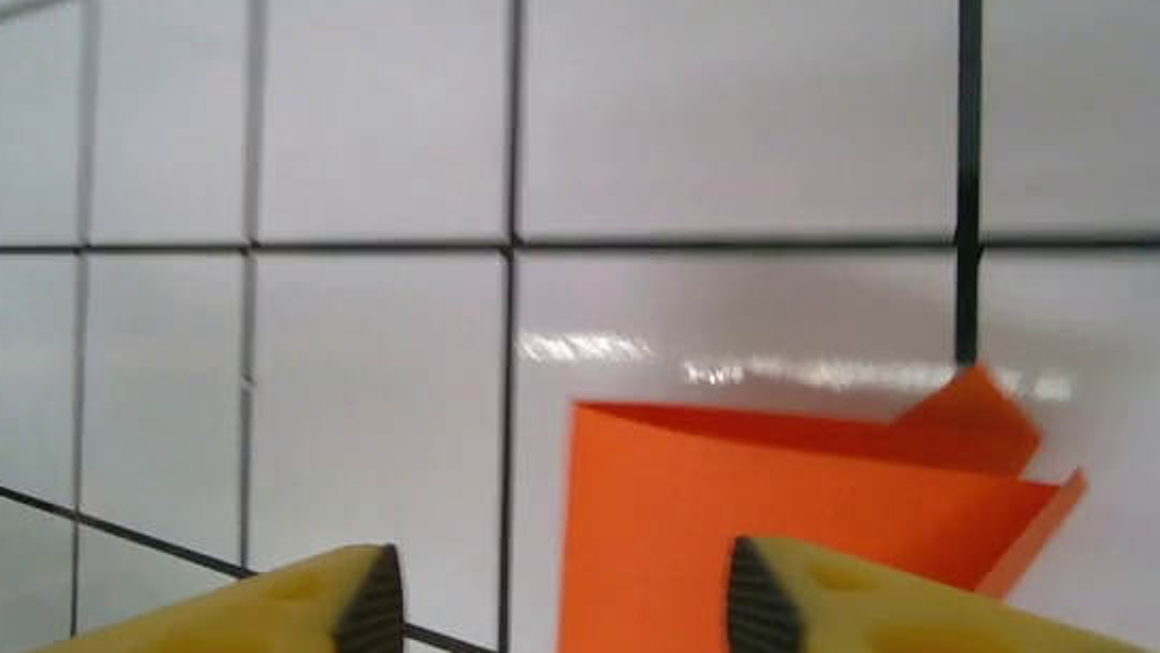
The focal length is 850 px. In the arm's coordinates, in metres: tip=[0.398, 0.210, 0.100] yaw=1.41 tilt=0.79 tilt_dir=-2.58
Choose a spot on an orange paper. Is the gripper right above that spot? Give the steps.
Orange paper: pixel (920, 494)
Going straight down, the gripper lands at: (790, 489)
Error right in the image: about 0.023 m
Error up in the image: about 0.001 m
Image right, in the arm's axes = (cos(yaw), sin(yaw)) = (cos(1.41), sin(1.41)) = (0.160, 0.987)
Image up, in the arm's axes = (-sin(yaw), cos(yaw)) = (-0.987, 0.160)
Move = error right * image right + error up * image up = 0.023 * (0.160, 0.987) + 0.001 * (-0.987, 0.160) = (0.003, 0.023) m
New position = tip + move = (0.398, 0.210) + (0.003, 0.023) = (0.401, 0.233) m
Distance to move = sqrt(0.003^2 + 0.023^2) = 0.023 m
Lined up (within 0.02 m)? 0.023 >= 0.02, so no
